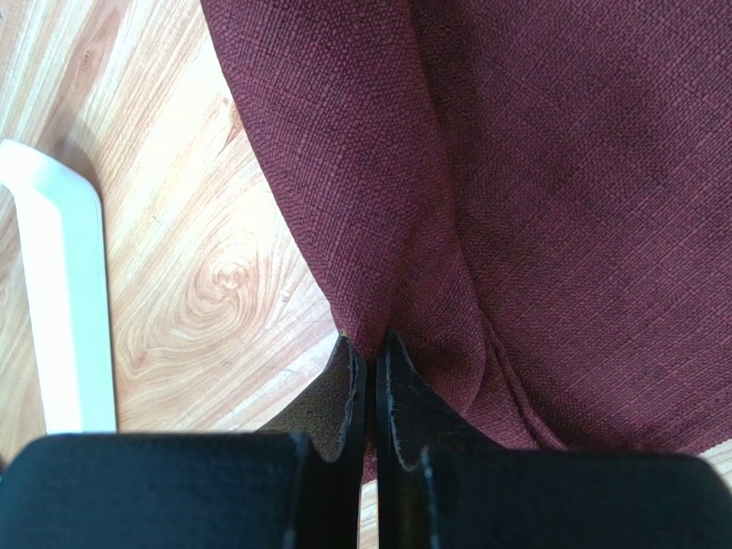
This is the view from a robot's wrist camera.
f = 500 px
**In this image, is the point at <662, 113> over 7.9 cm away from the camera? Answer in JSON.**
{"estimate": true}

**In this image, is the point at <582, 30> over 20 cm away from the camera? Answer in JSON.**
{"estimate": false}

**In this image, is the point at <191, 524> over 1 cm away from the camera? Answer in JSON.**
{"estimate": true}

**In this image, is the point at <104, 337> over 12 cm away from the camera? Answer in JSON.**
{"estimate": true}

